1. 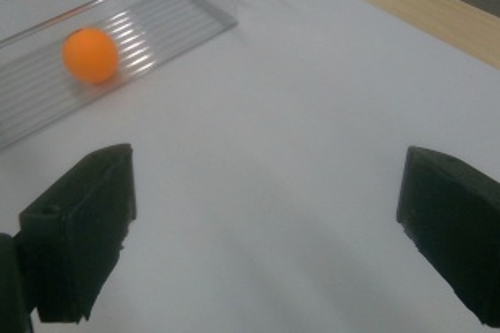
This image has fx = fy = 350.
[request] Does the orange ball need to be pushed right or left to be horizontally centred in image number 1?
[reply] right
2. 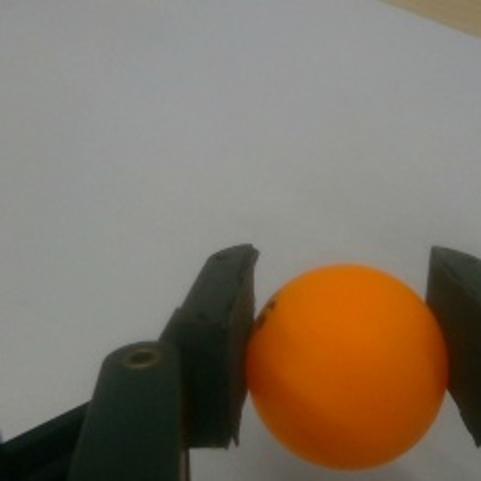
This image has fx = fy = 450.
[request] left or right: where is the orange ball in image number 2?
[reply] right
